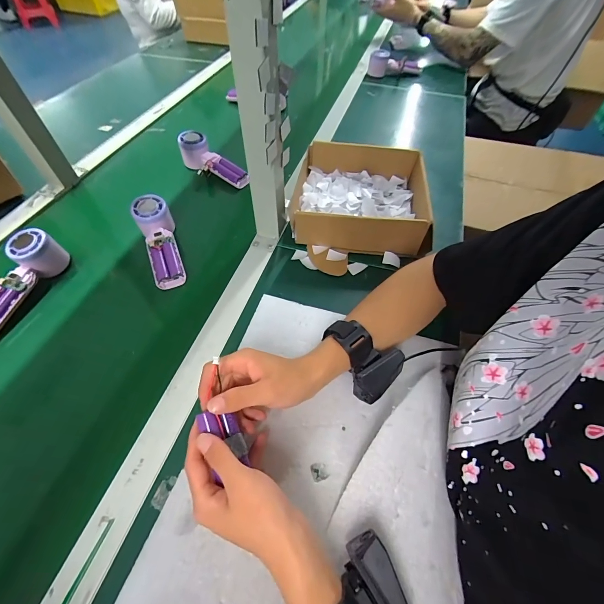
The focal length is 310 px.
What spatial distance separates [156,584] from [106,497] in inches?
3.82

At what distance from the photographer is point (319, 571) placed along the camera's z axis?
0.225 metres

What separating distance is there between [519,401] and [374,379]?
5.24 inches

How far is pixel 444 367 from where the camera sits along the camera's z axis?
15.37 inches

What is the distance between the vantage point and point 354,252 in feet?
1.673

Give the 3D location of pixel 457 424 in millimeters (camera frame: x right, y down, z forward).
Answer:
(141, 111, 279)

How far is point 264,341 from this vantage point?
1.318 feet

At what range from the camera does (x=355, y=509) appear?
0.948ft

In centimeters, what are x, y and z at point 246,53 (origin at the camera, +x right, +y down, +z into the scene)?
(-5.6, -25.3, 31.4)

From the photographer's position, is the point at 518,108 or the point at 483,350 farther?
the point at 518,108

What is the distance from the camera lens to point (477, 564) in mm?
246

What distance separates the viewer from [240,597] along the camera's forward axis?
0.263 meters

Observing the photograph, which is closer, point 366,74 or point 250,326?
point 250,326

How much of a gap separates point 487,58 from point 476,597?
1.427m

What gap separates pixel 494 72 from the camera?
1.050 metres

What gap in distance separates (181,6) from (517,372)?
1426 mm

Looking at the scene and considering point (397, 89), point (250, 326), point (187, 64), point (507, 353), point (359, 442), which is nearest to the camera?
point (507, 353)

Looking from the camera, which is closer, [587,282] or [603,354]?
[603,354]

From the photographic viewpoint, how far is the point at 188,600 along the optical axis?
10.25 inches

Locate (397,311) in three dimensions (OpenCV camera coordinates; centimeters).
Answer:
(12.0, 1.2, 39.0)

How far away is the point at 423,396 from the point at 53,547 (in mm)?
497

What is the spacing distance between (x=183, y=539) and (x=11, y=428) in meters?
0.353

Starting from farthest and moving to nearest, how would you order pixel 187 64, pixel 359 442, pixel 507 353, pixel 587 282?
pixel 187 64 > pixel 359 442 > pixel 507 353 > pixel 587 282
